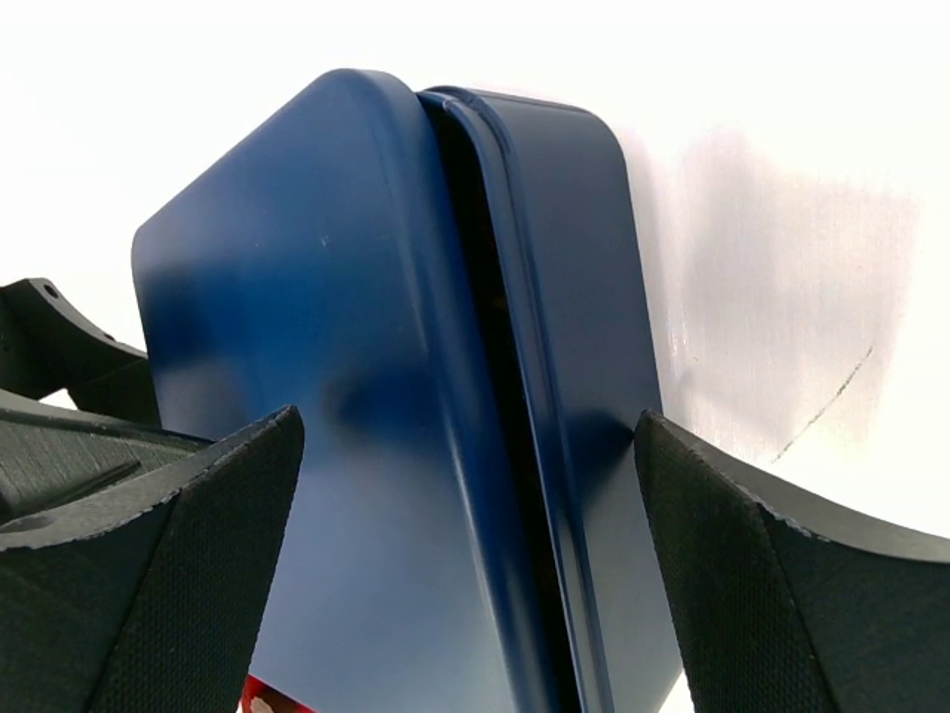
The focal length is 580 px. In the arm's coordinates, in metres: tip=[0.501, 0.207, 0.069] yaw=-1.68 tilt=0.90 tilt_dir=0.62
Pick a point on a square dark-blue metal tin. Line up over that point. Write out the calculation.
Square dark-blue metal tin: pixel (404, 266)
Where the gripper would land: (466, 426)
Gap right in the picture ≈ 0.006 m (as if seen from straight overhead; perspective puts the point's pixel left of the landing spot)
Gap up in the picture ≈ 0.043 m
Picture right, in the arm's axes = (cos(yaw), sin(yaw)) = (cos(-1.68), sin(-1.68)) = (-0.109, -0.994)
Picture up, in the arm's axes = (-sin(yaw), cos(yaw)) = (0.994, -0.109)
Move = gap right × picture right + gap up × picture up = 0.006 × (-0.109, -0.994) + 0.043 × (0.994, -0.109) = (0.042, -0.011) m
Goal = tip + move = (0.501, 0.207) + (0.042, -0.011) = (0.543, 0.196) m
Distance to move = √(0.042² + (-0.011)²) = 0.043 m
Already lined up (within 0.02 m)? 0.043 ≥ 0.02, so no
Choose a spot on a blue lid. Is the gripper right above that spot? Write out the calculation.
Blue lid: pixel (302, 281)
Where the gripper would land: (466, 426)
Gap right in the picture ≈ -0.030 m
Gap up in the picture ≈ 0.037 m
Picture right, in the arm's axes = (cos(yaw), sin(yaw)) = (cos(-1.68), sin(-1.68)) = (-0.109, -0.994)
Picture up, in the arm's axes = (-sin(yaw), cos(yaw)) = (0.994, -0.109)
Move = gap right × picture right + gap up × picture up = -0.030 × (-0.109, -0.994) + 0.037 × (0.994, -0.109) = (0.040, 0.026) m
Goal = tip + move = (0.501, 0.207) + (0.040, 0.026) = (0.541, 0.233) m
Distance to move = √(0.040² + 0.026²) = 0.048 m
Lined up (within 0.02 m)? 0.048 ≥ 0.02, so no
